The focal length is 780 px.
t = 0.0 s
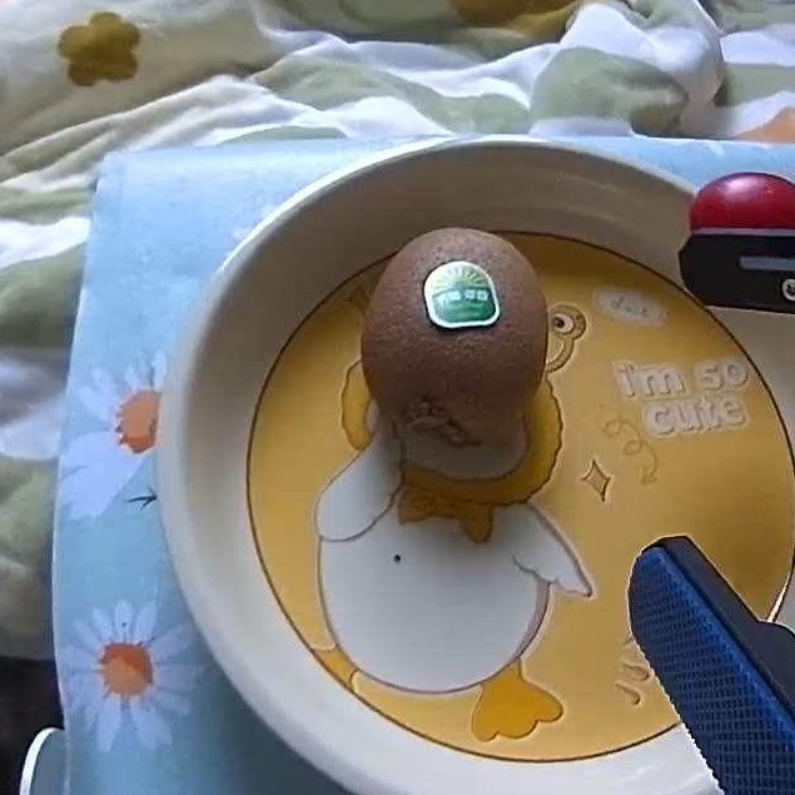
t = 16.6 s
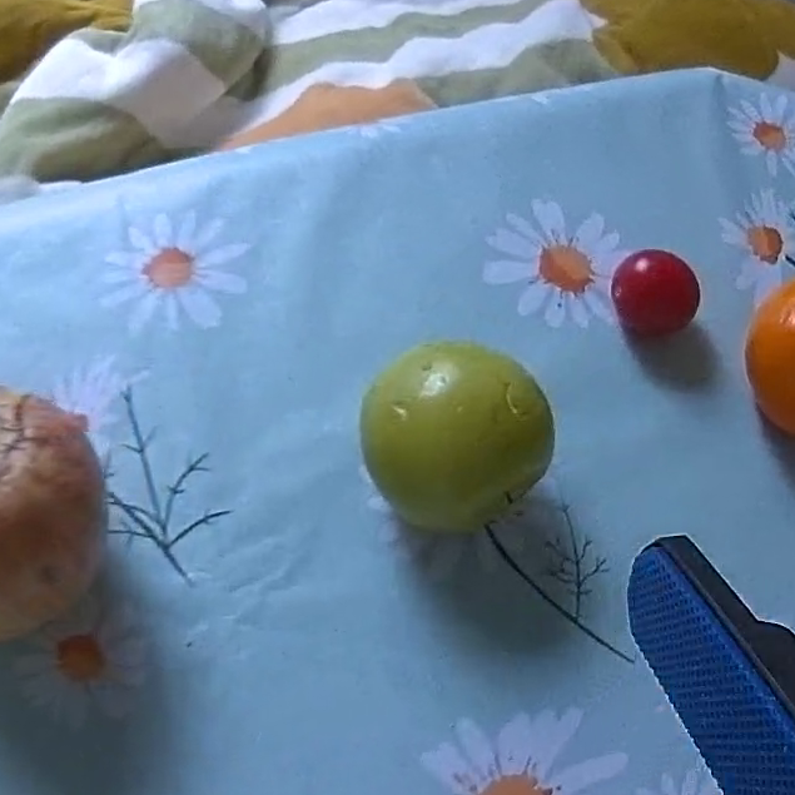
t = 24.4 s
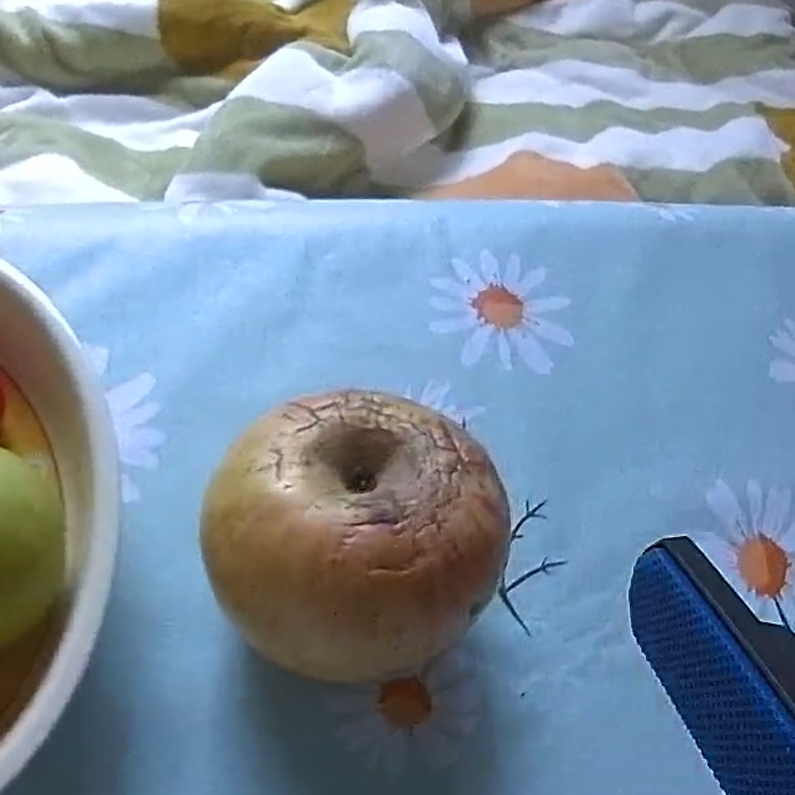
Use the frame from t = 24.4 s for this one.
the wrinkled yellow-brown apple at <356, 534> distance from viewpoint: 15.2 centimeters
